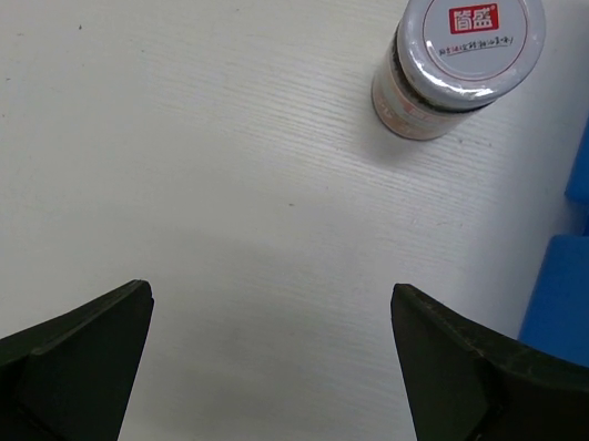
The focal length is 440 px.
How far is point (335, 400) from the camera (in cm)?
29.4
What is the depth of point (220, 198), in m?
0.293
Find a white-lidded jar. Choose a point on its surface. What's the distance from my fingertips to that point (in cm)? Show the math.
Where the fingertips would meet: pixel (268, 292), depth ≈ 14.9 cm
White-lidded jar: pixel (468, 39), depth ≈ 18.6 cm
Ahead = object depth - fingertip depth = 18.6 - 14.9 = 3.7 cm
Right of the fingertips ≈ 8.5 cm
Down from the fingertips ≈ -10.5 cm
Straight-line distance = √(ahead² + right² + down²) = √(3.7² + 8.5² + (-10.5)²) = 14.0 cm
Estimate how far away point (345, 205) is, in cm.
28.8
